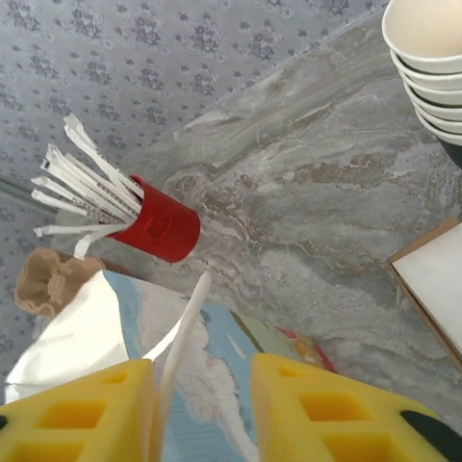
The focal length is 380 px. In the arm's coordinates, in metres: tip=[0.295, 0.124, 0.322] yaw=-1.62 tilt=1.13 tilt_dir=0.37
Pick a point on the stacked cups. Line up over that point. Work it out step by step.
Stacked cups: at (451, 88)
Where the gripper would land: (460, 422)
Gap right in the image ≈ 0.081 m (as if seen from straight overhead; perspective puts the point's pixel left of the landing spot)
Gap up in the image ≈ 0.168 m
Image right, in the arm's axes = (cos(yaw), sin(yaw)) = (cos(-1.62), sin(-1.62)) = (-0.049, -0.999)
Image up, in the arm's axes = (-sin(yaw), cos(yaw)) = (0.999, -0.049)
Move = gap right × image right + gap up × image up = 0.081 × (-0.049, -0.999) + 0.168 × (0.999, -0.049) = (0.164, -0.089) m
Goal = tip + move = (0.295, 0.124) + (0.164, -0.089) = (0.459, 0.035) m
Distance to move = √(0.164² + (-0.089)²) = 0.187 m
Lined up before the move (within 0.02 m)? 0.187 ≥ 0.02, so no
